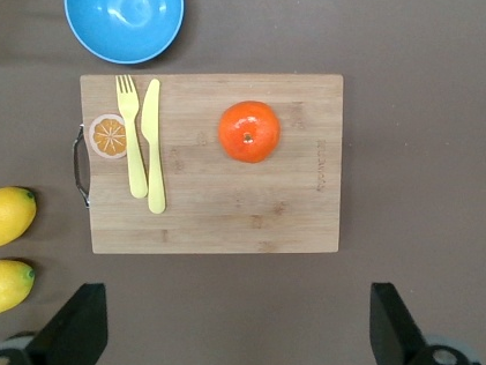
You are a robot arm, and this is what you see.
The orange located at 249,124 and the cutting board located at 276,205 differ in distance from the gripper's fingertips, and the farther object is the cutting board.
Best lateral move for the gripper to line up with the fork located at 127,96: left.
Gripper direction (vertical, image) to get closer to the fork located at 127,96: up.
